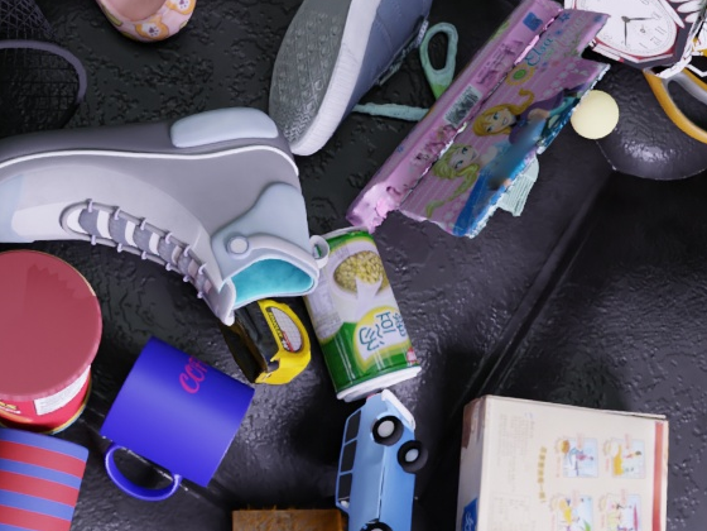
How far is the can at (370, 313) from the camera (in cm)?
88.2
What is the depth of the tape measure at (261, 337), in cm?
86.6
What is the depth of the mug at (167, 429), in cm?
83.2
